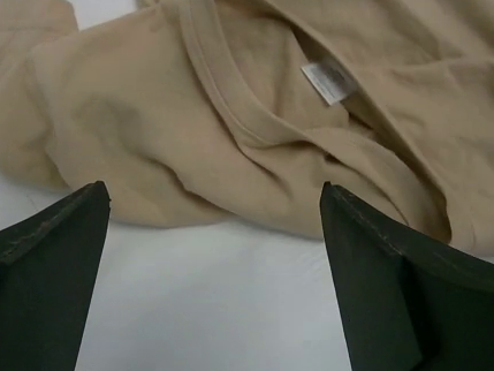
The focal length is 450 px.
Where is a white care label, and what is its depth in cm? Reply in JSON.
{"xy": [327, 76], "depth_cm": 29.7}
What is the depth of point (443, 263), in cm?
7.9
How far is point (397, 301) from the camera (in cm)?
8.1
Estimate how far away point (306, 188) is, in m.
0.274
